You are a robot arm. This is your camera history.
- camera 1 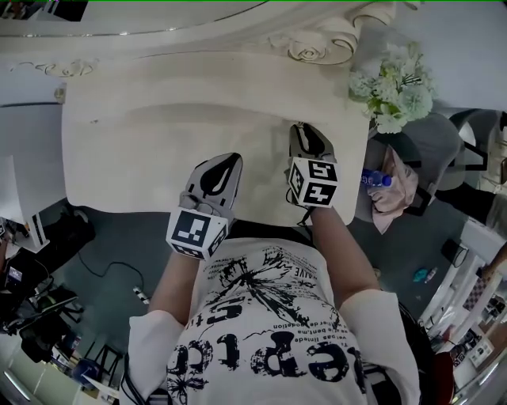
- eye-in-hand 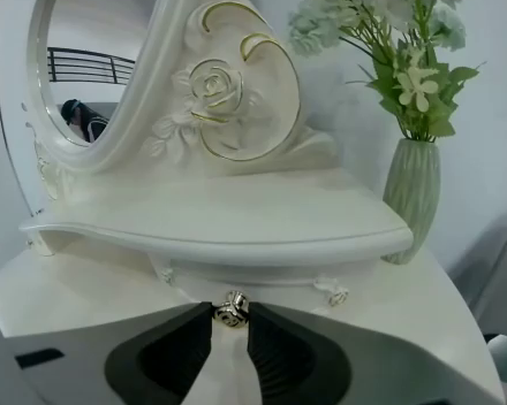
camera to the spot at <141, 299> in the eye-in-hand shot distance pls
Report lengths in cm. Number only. 15.3
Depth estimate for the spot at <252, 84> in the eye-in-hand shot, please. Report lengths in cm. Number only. 16.0
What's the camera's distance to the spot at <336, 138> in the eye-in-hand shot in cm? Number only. 21.2
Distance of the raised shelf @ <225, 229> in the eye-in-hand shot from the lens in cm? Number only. 9.5
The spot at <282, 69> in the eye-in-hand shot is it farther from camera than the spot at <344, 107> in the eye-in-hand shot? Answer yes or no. No
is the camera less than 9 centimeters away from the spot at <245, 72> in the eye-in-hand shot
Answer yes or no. No
